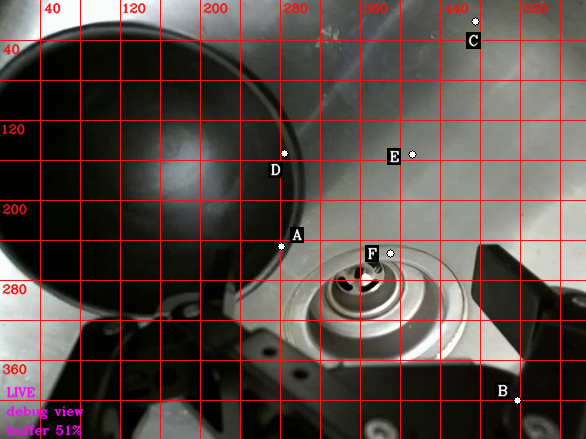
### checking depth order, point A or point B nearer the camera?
point B

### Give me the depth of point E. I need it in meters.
0.23

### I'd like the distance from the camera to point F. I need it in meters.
0.27

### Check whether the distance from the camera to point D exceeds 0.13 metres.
Yes

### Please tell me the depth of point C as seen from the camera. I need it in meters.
0.20

